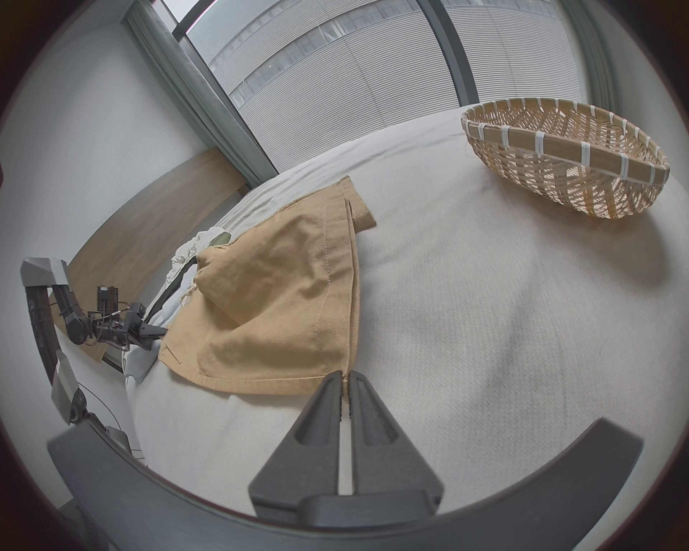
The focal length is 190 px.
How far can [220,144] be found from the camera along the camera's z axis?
3.369 ft

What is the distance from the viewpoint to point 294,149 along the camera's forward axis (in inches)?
47.01

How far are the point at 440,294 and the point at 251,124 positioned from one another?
66.84 inches

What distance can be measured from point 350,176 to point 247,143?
1.18m

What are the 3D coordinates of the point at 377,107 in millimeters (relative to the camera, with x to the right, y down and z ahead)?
(205, -1033, 889)

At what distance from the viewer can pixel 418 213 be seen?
7.75 inches

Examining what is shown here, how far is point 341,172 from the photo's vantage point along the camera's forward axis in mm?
447

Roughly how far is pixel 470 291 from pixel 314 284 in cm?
10.8

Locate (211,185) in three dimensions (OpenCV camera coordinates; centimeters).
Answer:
(-91.8, -62.5, 103.8)

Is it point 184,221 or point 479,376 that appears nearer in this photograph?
point 479,376

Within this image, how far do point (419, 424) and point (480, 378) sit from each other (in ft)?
0.13

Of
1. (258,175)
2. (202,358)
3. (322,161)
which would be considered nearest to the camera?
(202,358)

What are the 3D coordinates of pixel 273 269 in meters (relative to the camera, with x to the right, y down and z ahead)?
(-0.068, -0.006, 0.172)

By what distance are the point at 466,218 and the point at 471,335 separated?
12.0 cm

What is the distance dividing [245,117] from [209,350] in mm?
1668

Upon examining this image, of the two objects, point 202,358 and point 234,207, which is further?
point 234,207

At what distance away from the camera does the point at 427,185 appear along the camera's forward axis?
0.762 ft

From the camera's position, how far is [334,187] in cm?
37.9

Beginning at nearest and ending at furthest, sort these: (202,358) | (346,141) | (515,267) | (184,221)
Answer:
(515,267), (202,358), (184,221), (346,141)

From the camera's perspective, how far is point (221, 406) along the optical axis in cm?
14.5

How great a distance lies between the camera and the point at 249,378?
0.431ft

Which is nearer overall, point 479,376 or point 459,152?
point 479,376

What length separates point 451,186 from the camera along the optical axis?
204mm
